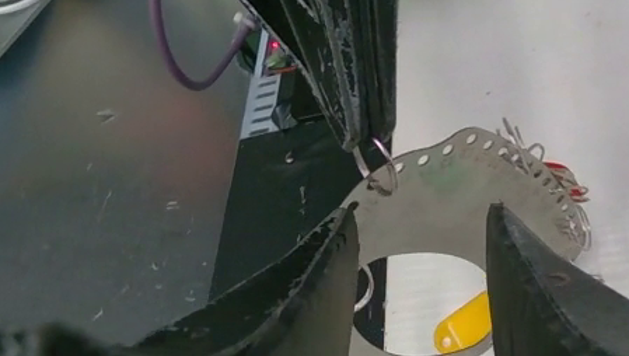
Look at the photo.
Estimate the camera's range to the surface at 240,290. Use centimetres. 9.6
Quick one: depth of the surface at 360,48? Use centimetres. 15.7
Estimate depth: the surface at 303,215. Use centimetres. 40.8
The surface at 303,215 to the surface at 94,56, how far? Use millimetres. 330
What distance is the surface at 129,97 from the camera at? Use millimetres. 568
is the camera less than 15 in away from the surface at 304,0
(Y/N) Y
